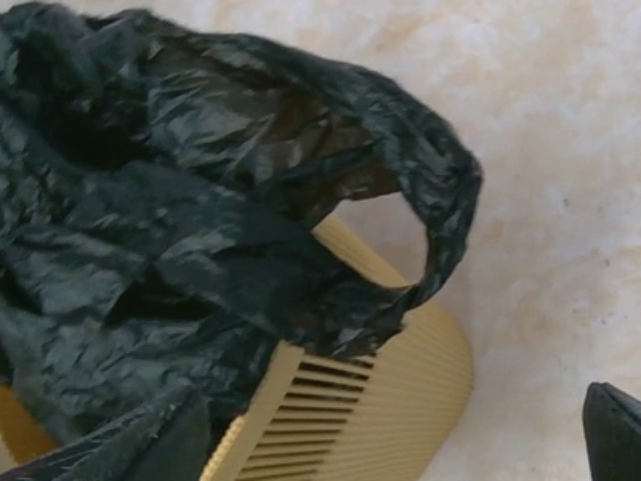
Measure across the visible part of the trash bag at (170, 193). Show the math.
True size ~ 14.9 cm
Opposite edges: (33, 414), (266, 40)
Size in the image = sqrt((266 - 33)**2 + (414 - 40)**2) = 441 px
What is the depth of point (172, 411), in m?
0.125
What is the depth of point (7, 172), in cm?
33.4
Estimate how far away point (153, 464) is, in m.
0.115
